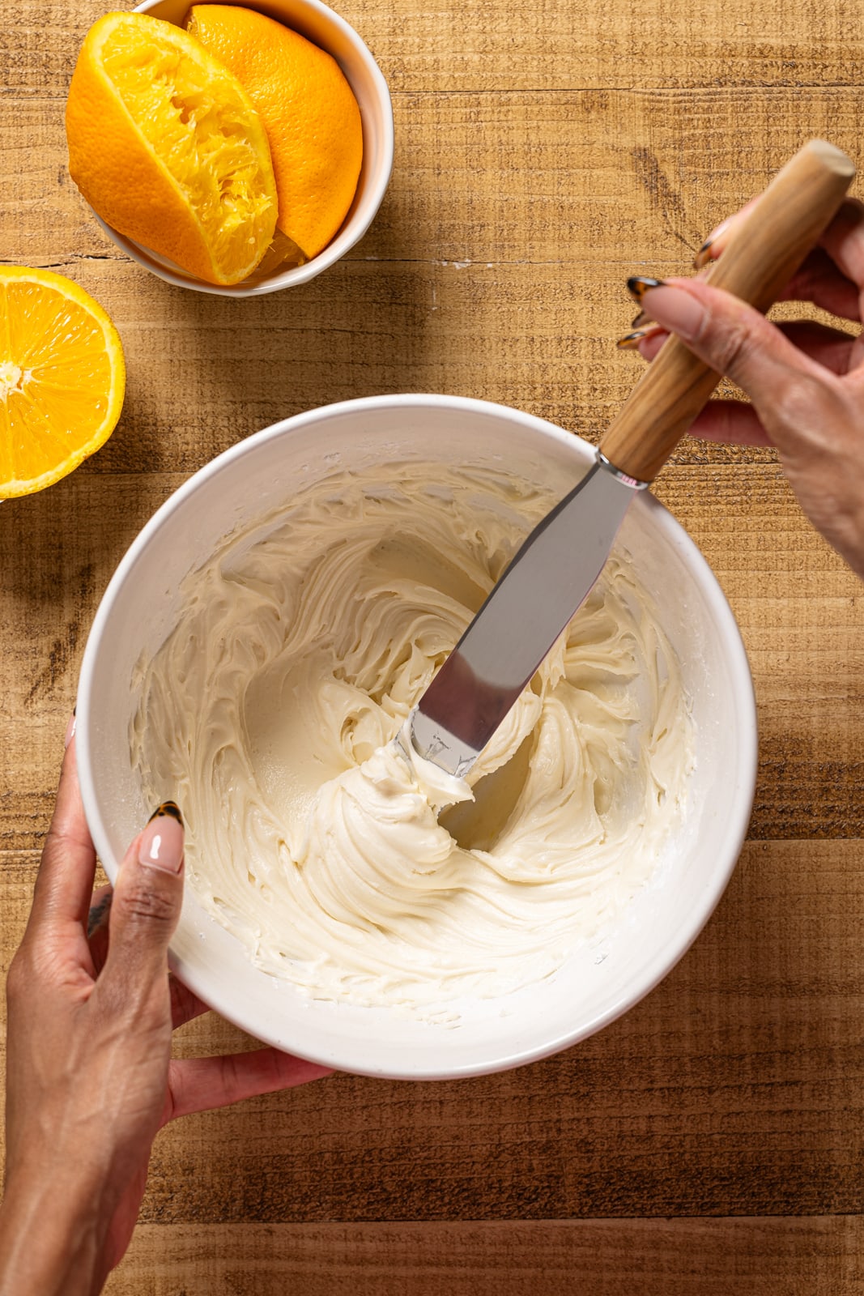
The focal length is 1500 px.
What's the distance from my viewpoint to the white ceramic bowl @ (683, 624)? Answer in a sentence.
Its depth is about 19 inches.
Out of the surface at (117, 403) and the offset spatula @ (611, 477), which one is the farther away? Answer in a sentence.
It's the surface at (117, 403).
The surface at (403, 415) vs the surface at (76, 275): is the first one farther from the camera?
no
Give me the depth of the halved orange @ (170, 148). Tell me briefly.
Depth: 19 inches.
